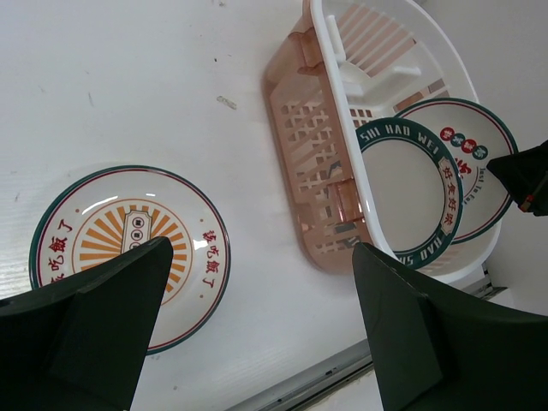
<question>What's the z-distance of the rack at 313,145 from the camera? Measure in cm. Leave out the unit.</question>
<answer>41.2</answer>
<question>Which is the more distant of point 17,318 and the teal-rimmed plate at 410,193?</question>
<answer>teal-rimmed plate at 410,193</answer>
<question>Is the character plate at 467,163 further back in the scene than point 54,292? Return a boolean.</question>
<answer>True</answer>
